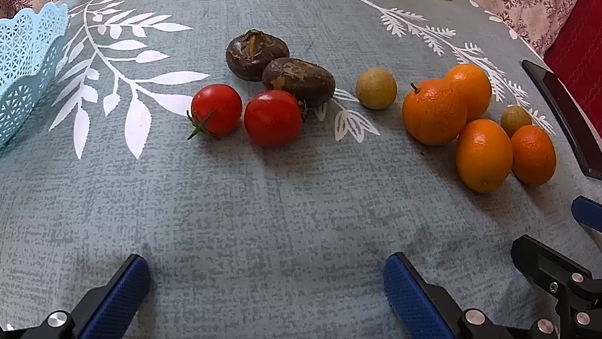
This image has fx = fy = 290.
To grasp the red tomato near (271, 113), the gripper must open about 3 centimetres.
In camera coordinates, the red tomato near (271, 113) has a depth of 13 centimetres.
